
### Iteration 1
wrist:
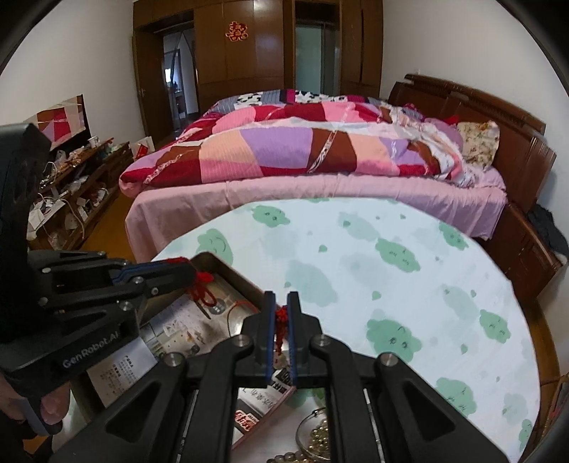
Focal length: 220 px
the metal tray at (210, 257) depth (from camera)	8.4 inches
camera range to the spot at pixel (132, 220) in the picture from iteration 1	27.2 inches

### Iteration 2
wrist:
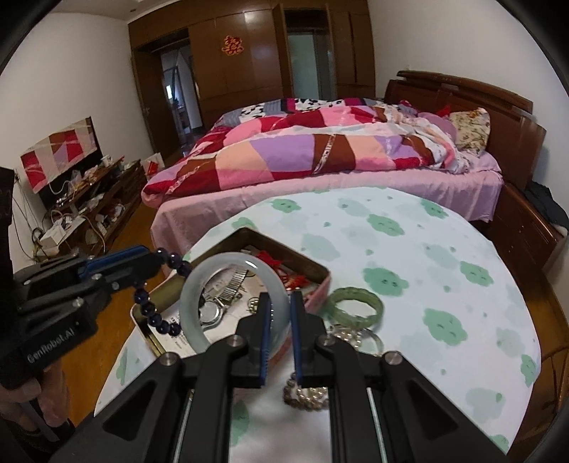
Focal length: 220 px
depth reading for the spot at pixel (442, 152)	31.1 inches
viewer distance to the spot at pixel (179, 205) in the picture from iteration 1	27.1 inches
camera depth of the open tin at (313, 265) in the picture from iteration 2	10.1 inches
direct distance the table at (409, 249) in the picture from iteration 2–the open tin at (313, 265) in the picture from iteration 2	6.6 inches
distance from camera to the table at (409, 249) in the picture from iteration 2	11.6 inches
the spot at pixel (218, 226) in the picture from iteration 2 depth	15.1 inches
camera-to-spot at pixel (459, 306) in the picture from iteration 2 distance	8.1 inches
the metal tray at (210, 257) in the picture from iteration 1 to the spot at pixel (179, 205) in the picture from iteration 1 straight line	22.2 inches
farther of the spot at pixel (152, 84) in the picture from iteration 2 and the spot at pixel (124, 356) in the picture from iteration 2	The spot at pixel (152, 84) in the picture from iteration 2
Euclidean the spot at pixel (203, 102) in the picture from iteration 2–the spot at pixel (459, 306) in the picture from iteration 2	135.6 inches
